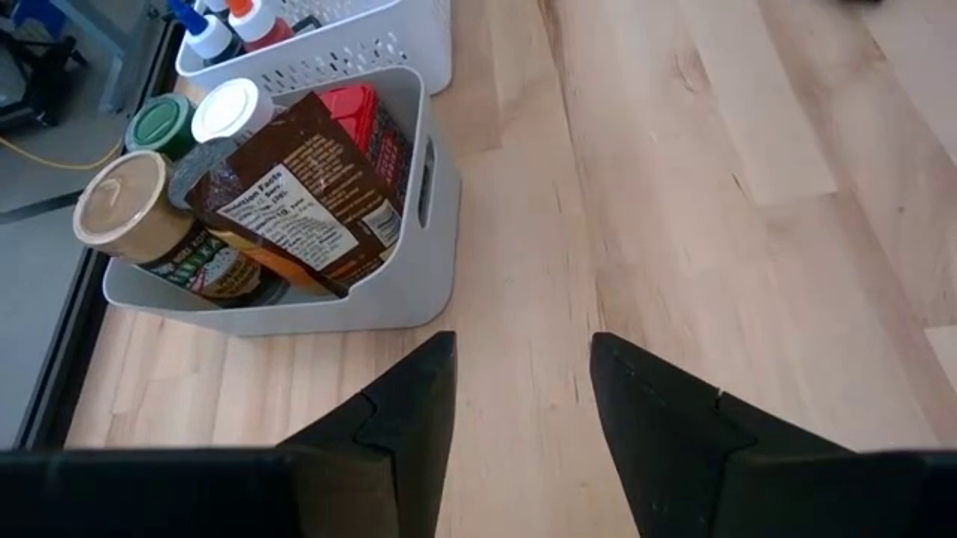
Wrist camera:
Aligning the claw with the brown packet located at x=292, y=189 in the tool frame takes 4 inches left and 1 inch up.
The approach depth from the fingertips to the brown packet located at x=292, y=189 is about 6 inches.
